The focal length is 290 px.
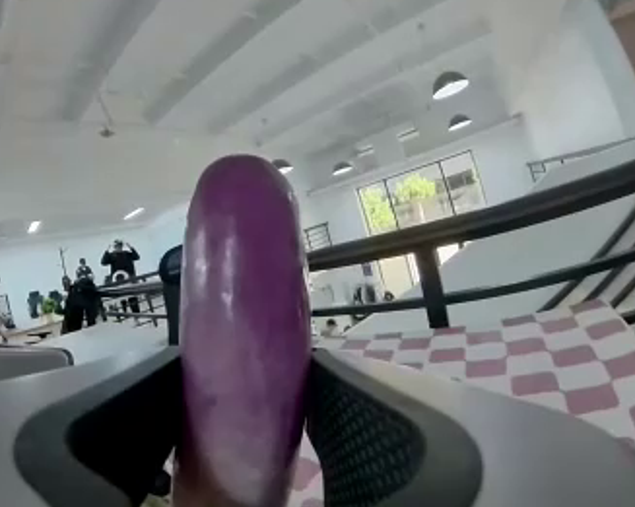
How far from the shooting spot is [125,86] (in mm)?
3117

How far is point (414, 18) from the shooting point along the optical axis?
345.3cm

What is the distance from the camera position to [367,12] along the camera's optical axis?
10.989 feet

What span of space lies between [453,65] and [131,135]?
20.131 feet

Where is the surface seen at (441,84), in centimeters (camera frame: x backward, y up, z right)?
(-340.4, 208.6, 168.5)

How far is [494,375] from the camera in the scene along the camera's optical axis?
566mm

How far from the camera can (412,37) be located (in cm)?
400.6

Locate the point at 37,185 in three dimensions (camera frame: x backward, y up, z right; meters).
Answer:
(-3.482, 1.042, -4.685)

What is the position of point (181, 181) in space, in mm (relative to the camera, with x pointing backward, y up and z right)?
(-5125, 1368, -2594)

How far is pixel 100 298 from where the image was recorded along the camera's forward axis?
2298 mm

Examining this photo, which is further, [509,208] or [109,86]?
[109,86]

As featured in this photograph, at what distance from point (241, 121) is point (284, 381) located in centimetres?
569.4

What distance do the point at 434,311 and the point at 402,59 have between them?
5256mm

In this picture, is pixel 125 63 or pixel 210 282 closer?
pixel 210 282

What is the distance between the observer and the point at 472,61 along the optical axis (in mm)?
4880

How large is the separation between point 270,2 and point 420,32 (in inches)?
98.54

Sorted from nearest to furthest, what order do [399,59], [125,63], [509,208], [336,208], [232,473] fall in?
[232,473]
[509,208]
[125,63]
[399,59]
[336,208]

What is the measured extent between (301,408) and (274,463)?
20 millimetres

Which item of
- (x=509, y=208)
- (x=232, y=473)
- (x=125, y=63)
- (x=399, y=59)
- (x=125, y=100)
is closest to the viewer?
(x=232, y=473)

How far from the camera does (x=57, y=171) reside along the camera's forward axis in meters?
3.608

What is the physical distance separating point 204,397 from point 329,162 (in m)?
7.201

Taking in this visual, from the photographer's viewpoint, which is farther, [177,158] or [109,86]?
[177,158]

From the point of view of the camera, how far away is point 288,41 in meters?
3.533
